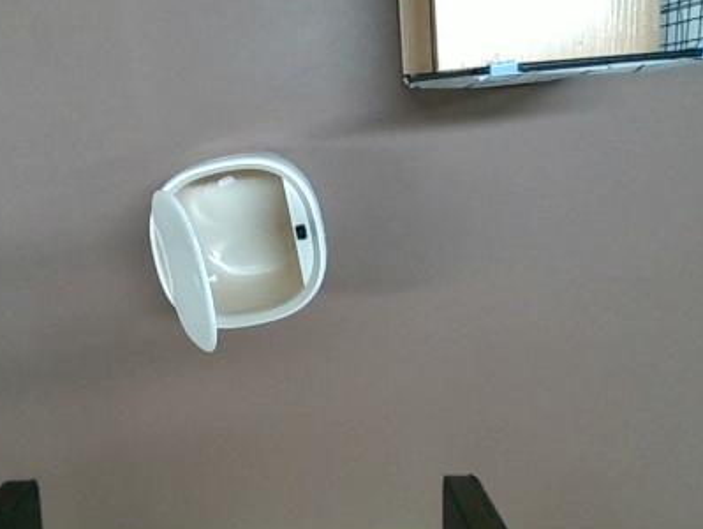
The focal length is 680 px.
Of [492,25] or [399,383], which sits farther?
[399,383]

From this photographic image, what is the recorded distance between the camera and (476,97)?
644 mm

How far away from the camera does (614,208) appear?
2.231ft

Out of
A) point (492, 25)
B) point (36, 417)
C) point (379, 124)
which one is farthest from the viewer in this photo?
point (36, 417)

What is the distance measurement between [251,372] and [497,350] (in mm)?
251

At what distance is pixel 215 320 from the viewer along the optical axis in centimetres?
53.6

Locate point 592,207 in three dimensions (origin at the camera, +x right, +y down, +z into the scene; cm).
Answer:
(23.3, -5.6, 67.8)

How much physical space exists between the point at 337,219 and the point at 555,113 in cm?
22.9

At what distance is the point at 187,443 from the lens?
706mm

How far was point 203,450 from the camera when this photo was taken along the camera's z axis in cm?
70.9

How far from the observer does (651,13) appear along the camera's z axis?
479mm

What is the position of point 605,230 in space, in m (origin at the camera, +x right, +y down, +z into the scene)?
(0.246, -0.034, 0.684)

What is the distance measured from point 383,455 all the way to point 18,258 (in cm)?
42.4

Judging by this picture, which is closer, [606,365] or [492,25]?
[492,25]

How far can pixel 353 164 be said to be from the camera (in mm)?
650

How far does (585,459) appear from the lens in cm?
74.3

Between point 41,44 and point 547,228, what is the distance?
513 millimetres

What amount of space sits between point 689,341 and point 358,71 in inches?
16.97

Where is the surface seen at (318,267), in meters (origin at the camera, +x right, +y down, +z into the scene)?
(-0.027, 0.002, 0.536)

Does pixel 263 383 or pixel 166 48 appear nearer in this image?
pixel 166 48

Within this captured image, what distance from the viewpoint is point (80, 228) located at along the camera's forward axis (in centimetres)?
64.4

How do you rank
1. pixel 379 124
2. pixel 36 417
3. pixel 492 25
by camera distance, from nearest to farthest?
pixel 492 25, pixel 379 124, pixel 36 417

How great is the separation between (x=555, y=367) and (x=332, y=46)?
0.391 meters
